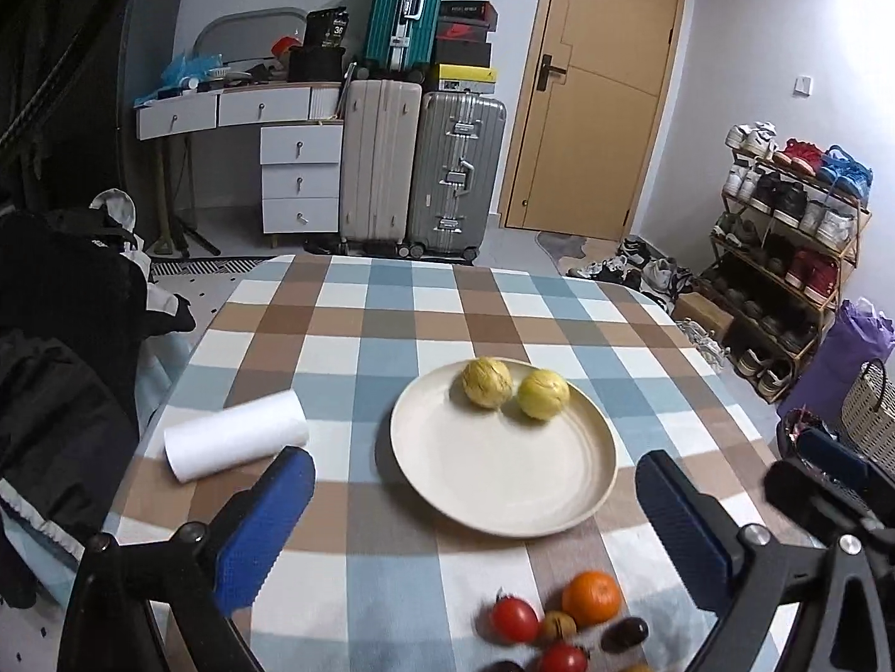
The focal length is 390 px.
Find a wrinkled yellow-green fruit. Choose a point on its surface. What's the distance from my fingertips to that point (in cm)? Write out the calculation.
Where the fingertips would meet: pixel (474, 439), depth ≈ 13.1 cm
Wrinkled yellow-green fruit: pixel (486, 381), depth ≈ 42.5 cm
Ahead = object depth - fingertip depth = 42.5 - 13.1 = 29.4 cm
Right of the fingertips ≈ 1.2 cm
Down from the fingertips ≈ 1.3 cm
Total distance = √(ahead² + right² + down²) = √(29.4² + 1.2² + 1.3²) = 29.5 cm
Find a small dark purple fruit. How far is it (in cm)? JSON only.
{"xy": [629, 631], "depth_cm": 22.9}
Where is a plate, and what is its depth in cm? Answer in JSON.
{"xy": [500, 472], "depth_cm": 36.9}
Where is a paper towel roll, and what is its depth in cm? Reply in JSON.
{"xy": [256, 430], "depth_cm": 31.4}
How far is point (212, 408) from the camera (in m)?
0.36
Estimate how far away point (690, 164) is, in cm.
227.1
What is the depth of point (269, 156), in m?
1.47
